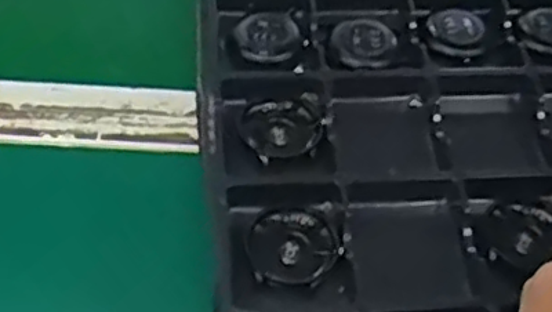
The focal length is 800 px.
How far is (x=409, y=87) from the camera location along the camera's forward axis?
0.453m

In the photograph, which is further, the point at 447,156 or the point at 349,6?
the point at 349,6

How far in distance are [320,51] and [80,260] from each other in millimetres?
448

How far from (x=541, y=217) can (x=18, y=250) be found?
0.584 m

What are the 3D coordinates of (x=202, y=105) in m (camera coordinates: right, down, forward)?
(-0.041, -0.028, 0.439)

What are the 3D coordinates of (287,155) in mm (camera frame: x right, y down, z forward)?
(6, 0, 417)

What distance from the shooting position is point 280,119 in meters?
0.436

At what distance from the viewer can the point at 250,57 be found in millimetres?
462

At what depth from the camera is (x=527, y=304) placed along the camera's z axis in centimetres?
31.1

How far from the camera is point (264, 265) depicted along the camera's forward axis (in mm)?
379

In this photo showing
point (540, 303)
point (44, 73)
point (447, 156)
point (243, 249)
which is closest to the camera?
point (540, 303)

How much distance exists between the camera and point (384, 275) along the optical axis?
14.55 inches

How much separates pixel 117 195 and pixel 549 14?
45.3 cm

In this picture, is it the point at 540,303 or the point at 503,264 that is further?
the point at 503,264

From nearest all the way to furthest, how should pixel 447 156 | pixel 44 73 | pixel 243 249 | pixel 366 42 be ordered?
pixel 243 249, pixel 447 156, pixel 366 42, pixel 44 73

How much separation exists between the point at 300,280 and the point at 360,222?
0.040 metres

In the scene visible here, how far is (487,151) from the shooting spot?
425 mm

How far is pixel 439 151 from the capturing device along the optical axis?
0.424 m

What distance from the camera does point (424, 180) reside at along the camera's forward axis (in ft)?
1.347

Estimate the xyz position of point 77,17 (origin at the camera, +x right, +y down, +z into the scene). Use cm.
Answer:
(-25.4, -17.8, 102.5)

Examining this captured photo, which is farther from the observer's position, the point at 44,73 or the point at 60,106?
the point at 44,73

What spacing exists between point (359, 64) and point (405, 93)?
0.031 metres

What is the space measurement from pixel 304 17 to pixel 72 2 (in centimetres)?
59.9
